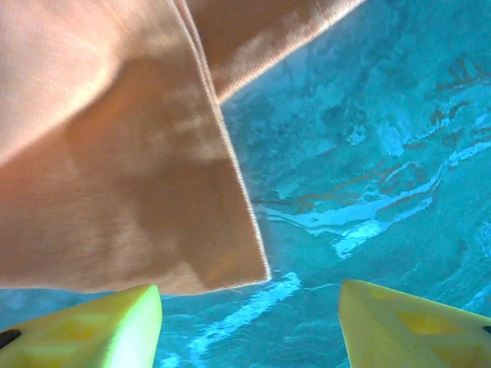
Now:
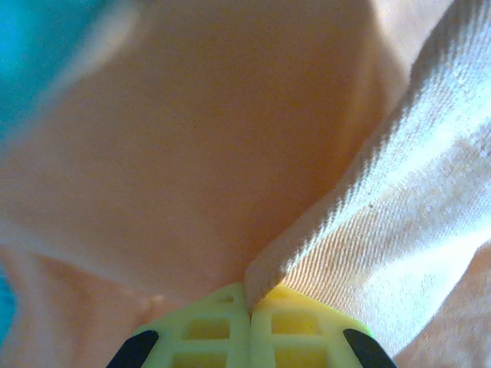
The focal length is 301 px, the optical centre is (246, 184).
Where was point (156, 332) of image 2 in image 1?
on the gripper
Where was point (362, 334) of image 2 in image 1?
on the gripper
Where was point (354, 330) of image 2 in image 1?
on the gripper
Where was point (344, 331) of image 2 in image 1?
on the gripper
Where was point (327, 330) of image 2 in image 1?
on the gripper
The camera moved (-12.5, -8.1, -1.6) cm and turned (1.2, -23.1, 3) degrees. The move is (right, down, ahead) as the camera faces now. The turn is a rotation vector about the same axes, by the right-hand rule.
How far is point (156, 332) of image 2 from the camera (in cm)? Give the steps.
Same point in image 1: it moves with the camera, so can't triangulate
Depth ≈ 6.3 cm
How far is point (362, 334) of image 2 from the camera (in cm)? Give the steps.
Same point in image 1: it moves with the camera, so can't triangulate
Depth ≈ 6.1 cm
